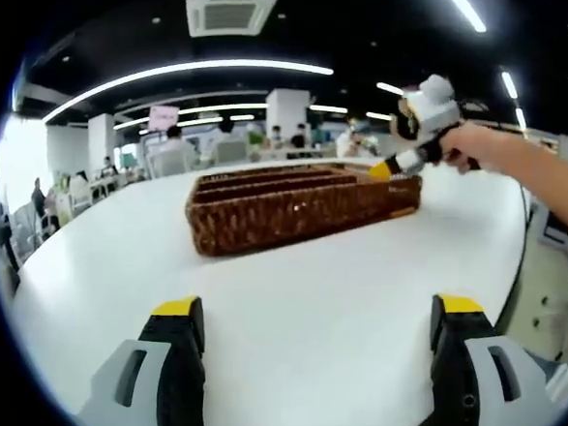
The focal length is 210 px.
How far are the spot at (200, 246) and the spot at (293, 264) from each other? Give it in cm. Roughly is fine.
9 cm.
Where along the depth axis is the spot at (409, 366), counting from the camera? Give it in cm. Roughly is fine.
7 cm.
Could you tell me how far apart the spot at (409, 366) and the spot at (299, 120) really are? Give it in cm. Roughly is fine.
415 cm.
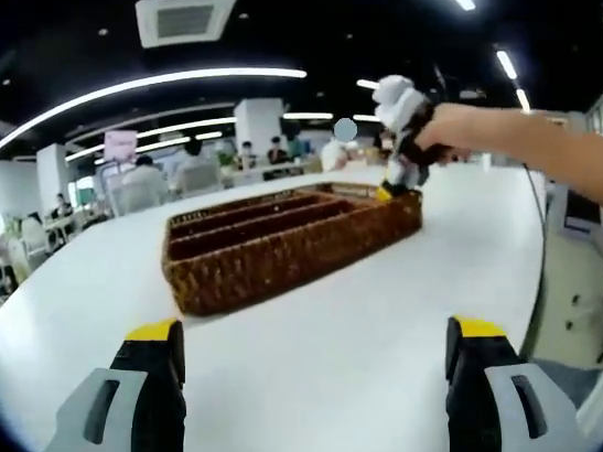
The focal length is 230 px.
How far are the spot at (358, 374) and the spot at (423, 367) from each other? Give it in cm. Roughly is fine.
4 cm.
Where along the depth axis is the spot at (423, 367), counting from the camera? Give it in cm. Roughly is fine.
10 cm.
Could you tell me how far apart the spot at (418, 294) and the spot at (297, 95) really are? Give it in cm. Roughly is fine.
461 cm.
